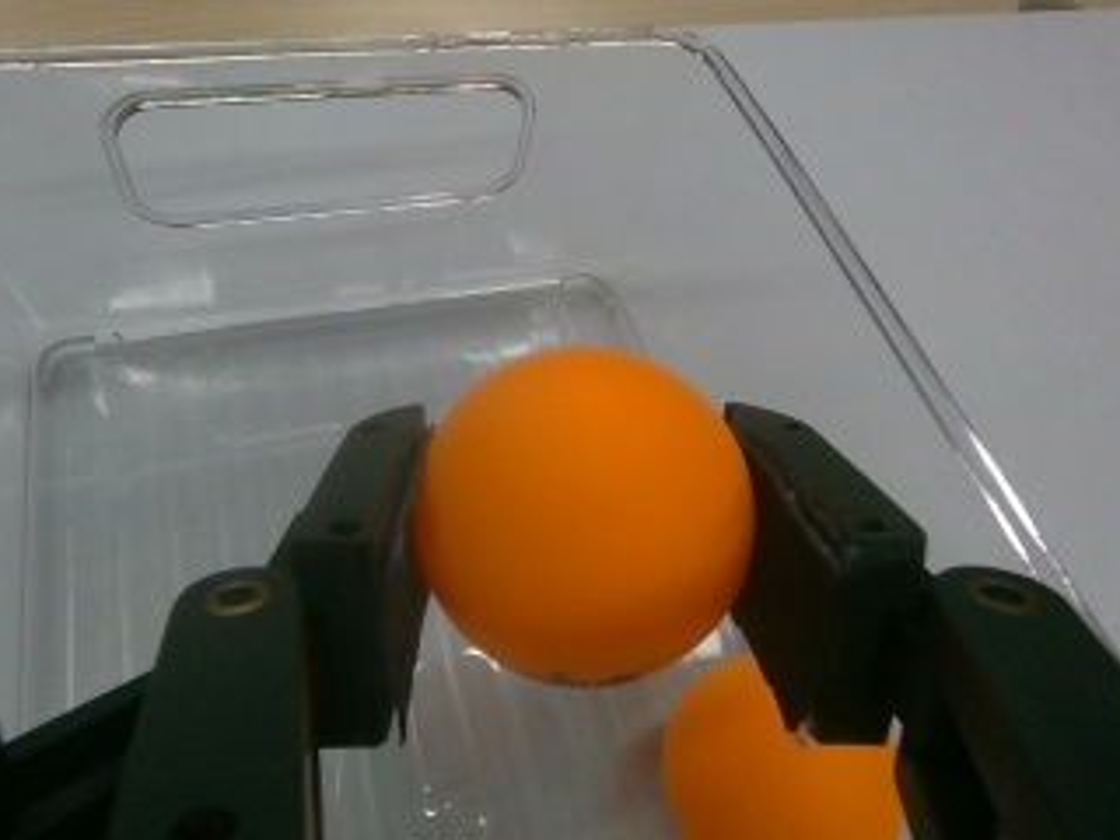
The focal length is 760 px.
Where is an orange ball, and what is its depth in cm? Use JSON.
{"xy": [586, 498], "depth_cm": 6.9}
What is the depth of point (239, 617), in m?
0.063
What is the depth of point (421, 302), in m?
0.212
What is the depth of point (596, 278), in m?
0.225
